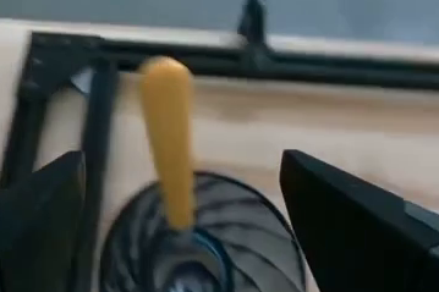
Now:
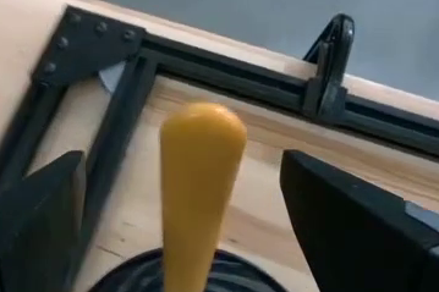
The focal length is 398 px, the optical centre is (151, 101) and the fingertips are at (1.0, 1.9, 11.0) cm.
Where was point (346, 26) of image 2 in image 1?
out of view
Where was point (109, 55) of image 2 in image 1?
[76, 64]
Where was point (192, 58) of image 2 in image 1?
[144, 50]
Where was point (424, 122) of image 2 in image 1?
[339, 60]
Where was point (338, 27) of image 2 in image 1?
[253, 1]
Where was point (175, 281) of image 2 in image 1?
[170, 199]
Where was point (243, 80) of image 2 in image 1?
[189, 59]
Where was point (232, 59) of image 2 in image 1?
[176, 45]
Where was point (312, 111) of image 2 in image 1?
[249, 70]
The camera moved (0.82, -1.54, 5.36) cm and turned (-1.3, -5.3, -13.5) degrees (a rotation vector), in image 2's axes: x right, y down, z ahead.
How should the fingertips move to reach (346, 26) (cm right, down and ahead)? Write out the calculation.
In image 1: out of view, so can't triangulate
Estimated depth: about 25.9 cm
Right of the camera = (x - centre x) * depth / focal length = (346 - 151) * 25.9 / 398 = 12.7 cm
Down from the camera = (y - centre y) * depth / focal length = (26 - 101) * 25.9 / 398 = -4.9 cm
From the fingertips = (right, down, depth) - fingertips = (12.7, -4.9, 25.9) - (1.0, 1.9, 11.0) = (11.7, -6.8, 14.9) cm
Is that point where the fingertips would close? no
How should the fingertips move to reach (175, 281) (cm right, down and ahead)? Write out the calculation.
In image 1: (170, 199)
Lens distortion: small
Without the rotation = (170, 199) rotated by (1.3, 5.3, 13.5) degrees = (184, 196)
Disparity in y = 196 - 281 = -85 px
Pixels from centre = 196 - 101 = 95 px
Depth = (focal length * move down - pixels from centre * move ahead) / disparity = (398 * (-1.54) - 95 * 5.36) / (-85) = (-612.92 - 509.2) / (-85) = -1122.12 / (-85) = 13.2 cm
Right of the camera = (x - centre x) * depth / focal length = (175 - 151) * 13.2 / 398 = 0.8 cm
Down from the camera = (y - centre y) * depth / focal length = (281 - 101) * 13.2 / 398 = 6.0 cm
From the fingertips = (right, down, depth) - fingertips = (0.8, 6.0, 13.2) - (1.0, 1.9, 11.0) = (-0.2, 4.1, 2.2) cm
Is that point where the fingertips would close? no
